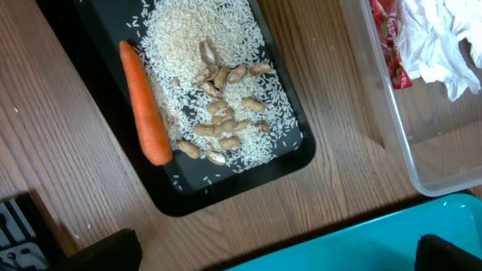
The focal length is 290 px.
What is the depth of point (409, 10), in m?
0.270
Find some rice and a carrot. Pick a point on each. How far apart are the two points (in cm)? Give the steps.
Rice: at (201, 12), depth ~ 29.7 cm
Carrot: at (154, 138), depth ~ 30.9 cm
Offset in the image plane ~ 14.0 cm
Depth offset = 30.9 - 29.7 = 1.2 cm
Distance = sqrt(offset in the image plane**2 + depth offset**2) = sqrt(14.0**2 + 1.2**2) = 14.1 cm
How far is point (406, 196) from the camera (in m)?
0.365
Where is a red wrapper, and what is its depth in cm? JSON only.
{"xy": [386, 21], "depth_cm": 27.0}
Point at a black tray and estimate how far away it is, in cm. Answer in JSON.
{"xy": [94, 54], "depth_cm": 30.2}
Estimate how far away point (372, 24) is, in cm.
22.5
